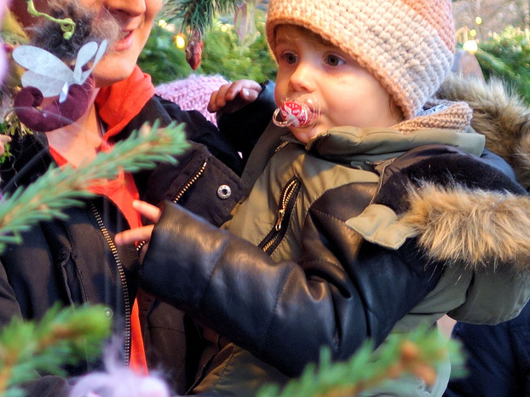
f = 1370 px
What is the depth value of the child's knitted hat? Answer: 5.0 feet
